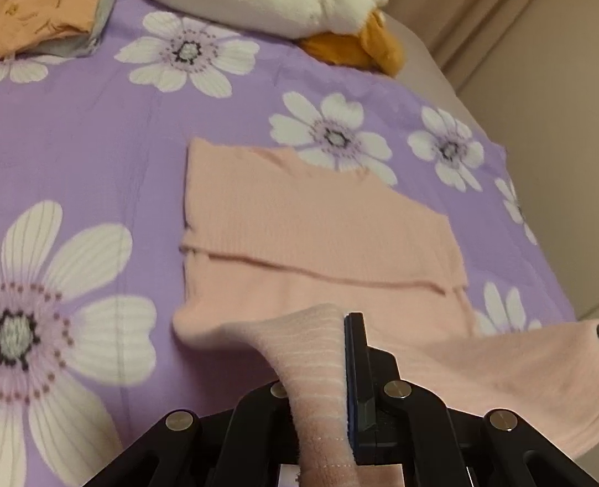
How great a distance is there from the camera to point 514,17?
3.602ft

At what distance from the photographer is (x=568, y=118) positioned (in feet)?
3.023

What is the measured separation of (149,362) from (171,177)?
0.197 meters

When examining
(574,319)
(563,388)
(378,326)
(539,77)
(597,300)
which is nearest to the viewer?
(563,388)

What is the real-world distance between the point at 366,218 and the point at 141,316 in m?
0.292

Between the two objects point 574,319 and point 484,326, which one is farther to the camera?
point 574,319

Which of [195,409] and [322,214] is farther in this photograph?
[322,214]

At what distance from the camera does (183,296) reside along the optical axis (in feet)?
0.889

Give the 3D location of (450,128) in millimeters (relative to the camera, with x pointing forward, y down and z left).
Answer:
(687, -263, -338)

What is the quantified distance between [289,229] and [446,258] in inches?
9.18

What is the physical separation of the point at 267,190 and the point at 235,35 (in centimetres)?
33.5

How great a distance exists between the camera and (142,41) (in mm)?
456

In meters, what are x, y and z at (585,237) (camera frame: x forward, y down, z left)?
(0.843, -0.014, -0.948)

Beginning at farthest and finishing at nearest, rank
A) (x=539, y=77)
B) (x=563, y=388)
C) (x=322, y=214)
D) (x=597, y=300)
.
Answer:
(x=539, y=77) → (x=597, y=300) → (x=322, y=214) → (x=563, y=388)

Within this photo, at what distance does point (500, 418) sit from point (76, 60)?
601 millimetres

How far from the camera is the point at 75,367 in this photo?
194 mm

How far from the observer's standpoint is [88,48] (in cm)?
39.0

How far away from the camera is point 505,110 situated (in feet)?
3.945

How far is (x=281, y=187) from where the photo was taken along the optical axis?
1.287 feet

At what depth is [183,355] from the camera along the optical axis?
241 millimetres

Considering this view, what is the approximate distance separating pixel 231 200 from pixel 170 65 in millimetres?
293

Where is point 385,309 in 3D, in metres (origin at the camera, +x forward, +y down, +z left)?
(0.353, 0.071, -0.092)

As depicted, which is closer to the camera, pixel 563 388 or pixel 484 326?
pixel 563 388
